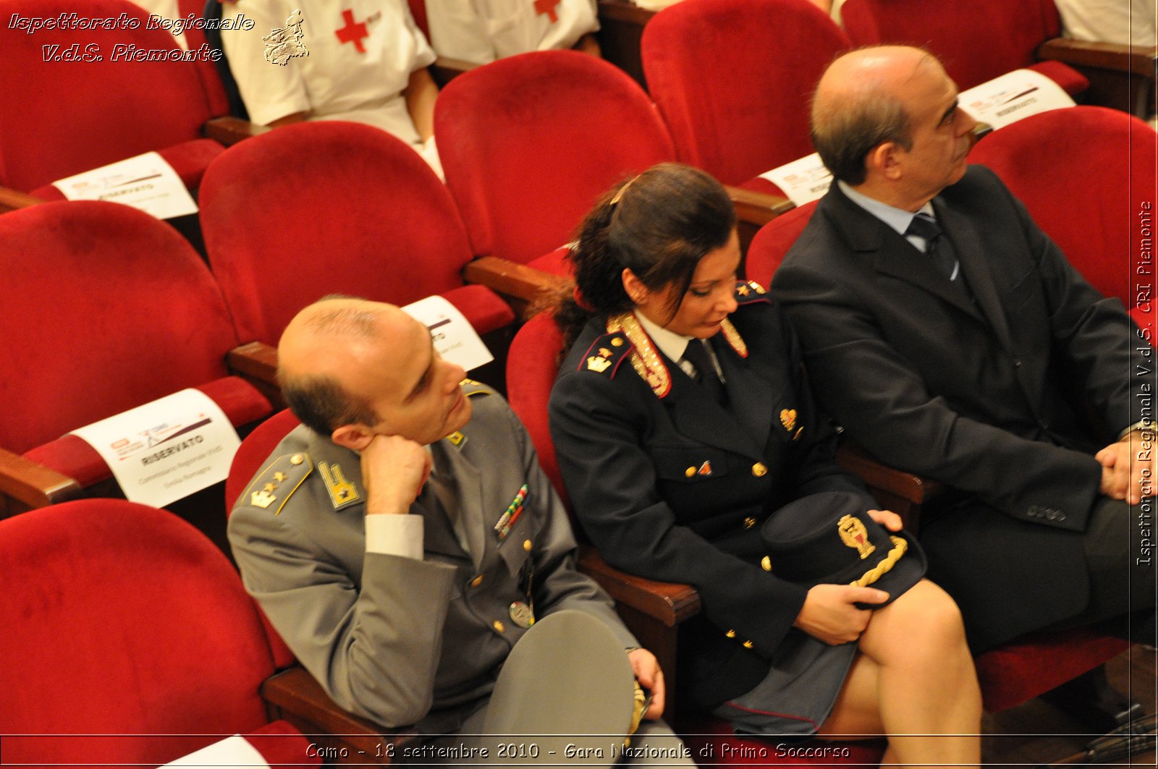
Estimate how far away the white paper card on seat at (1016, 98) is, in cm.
1001.3
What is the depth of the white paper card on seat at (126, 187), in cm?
968.4
